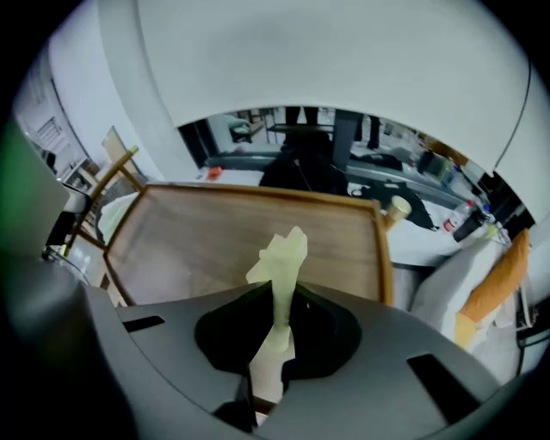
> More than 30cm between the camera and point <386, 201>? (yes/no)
Yes.
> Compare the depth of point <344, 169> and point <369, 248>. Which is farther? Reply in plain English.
Point <344, 169> is more distant.
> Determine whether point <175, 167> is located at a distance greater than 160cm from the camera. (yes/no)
No.
